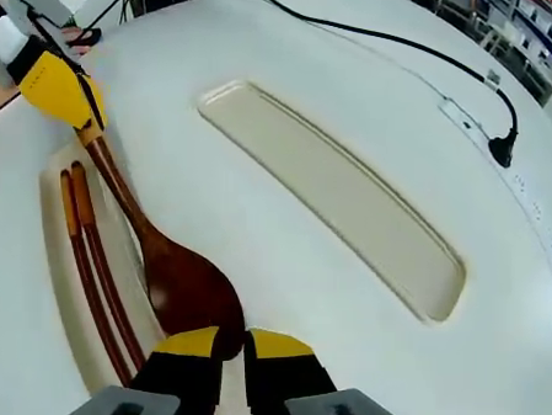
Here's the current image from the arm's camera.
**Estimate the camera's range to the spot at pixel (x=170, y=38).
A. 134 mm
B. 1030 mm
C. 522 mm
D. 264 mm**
D.

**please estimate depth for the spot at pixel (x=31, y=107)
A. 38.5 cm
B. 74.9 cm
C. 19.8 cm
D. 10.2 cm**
C.

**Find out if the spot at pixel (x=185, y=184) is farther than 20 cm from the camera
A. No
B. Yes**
A.

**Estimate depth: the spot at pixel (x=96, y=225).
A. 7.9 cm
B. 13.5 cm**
B.

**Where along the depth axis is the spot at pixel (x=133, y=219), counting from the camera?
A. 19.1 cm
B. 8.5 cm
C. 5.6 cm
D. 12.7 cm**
D.

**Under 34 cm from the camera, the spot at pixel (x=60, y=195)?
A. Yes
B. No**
A.

